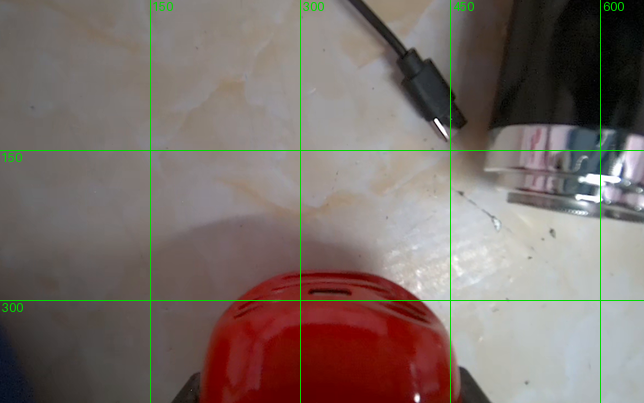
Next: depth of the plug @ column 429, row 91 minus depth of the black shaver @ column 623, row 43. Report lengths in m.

Approximately 0.021 m.

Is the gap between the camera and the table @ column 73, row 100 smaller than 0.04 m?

Nope.

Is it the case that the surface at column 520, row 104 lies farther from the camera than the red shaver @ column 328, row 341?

Yep.

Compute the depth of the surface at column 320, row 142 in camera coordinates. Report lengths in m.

Approximately 0.097 m.

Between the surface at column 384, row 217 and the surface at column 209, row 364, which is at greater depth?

The surface at column 384, row 217.

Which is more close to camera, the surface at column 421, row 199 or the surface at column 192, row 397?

The surface at column 192, row 397.

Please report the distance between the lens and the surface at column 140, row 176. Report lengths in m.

Approximately 0.091 m.

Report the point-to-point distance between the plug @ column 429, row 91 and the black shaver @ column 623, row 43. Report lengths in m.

Approximately 0.040 m.

